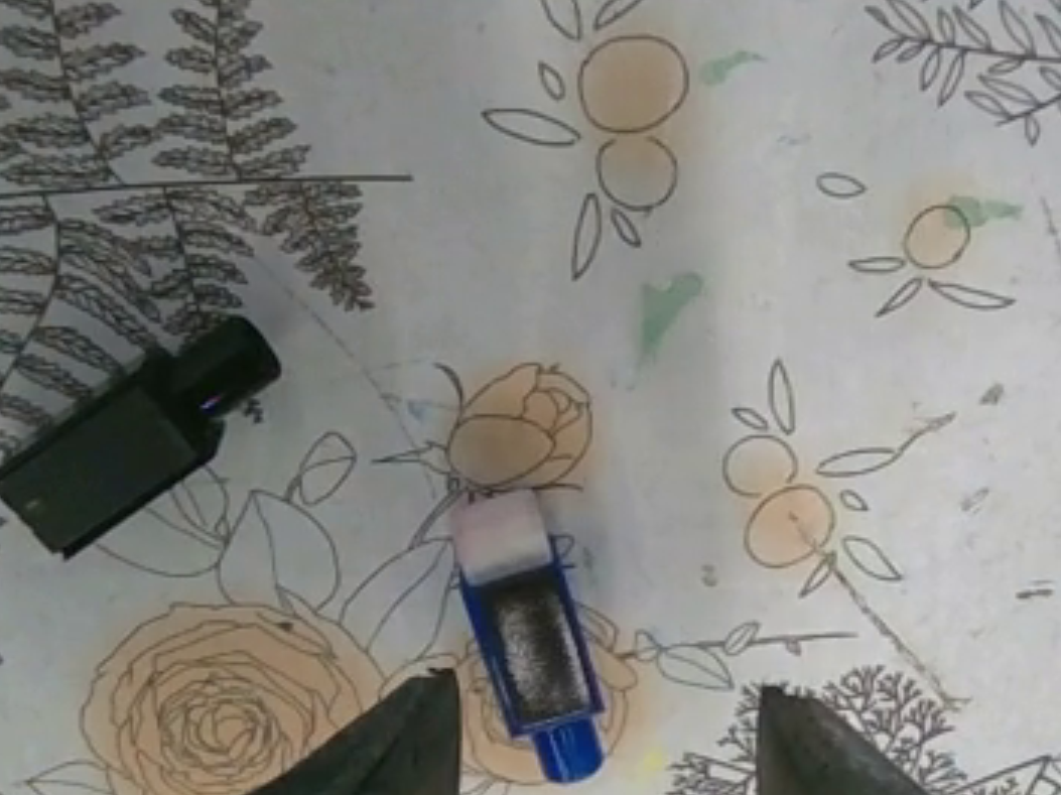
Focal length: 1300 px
1. Viewed upside down, would the small blue pen cap near (530, 639) look lower in the photo than the black cap near (128, 436)?
no
2. If the small blue pen cap near (530, 639) is dragged toward the black cap near (128, 436), which side of the small blue pen cap near (530, 639) leads, right or left?
left
3. Scanning this photo from top to bottom, which do you reach first, the small blue pen cap near (530, 639) or the black cap near (128, 436)?
the black cap
4. Which side of the black cap near (128, 436) is the inner side, facing the small blue pen cap near (530, 639), in the image, right or left?
right
